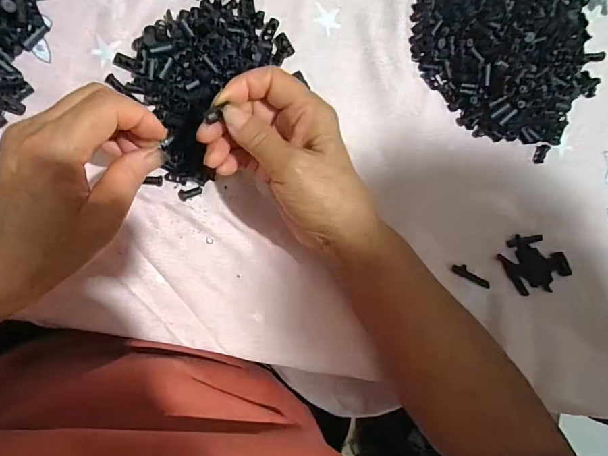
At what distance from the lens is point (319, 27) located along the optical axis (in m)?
0.347

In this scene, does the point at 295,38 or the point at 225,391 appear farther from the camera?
the point at 295,38

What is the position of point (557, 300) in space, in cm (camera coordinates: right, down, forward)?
(21.5, 6.2, 36.3)

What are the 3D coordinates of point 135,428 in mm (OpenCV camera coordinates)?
(-104, 124, 239)

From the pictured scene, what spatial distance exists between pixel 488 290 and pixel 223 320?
0.226m

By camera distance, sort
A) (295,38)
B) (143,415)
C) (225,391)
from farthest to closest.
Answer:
(295,38)
(225,391)
(143,415)

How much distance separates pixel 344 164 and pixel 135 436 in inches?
8.28

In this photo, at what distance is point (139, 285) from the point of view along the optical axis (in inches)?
11.99

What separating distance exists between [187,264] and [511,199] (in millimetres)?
286

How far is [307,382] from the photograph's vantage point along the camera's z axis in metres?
0.389

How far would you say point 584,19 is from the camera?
1.269 feet

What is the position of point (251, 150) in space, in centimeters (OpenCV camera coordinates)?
(-3.5, -5.1, 25.8)

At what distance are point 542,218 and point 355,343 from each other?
0.658 feet

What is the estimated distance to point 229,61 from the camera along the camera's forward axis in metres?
0.305

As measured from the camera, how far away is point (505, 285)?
357 mm

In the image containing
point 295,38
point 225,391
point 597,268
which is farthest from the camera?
point 597,268

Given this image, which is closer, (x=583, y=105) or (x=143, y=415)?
(x=143, y=415)

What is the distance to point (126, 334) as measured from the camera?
0.300 metres

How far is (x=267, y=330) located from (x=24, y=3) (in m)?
0.318

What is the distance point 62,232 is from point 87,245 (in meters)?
0.019

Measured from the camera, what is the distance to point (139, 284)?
0.305m

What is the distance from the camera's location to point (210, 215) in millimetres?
318

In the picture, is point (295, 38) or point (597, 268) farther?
point (597, 268)
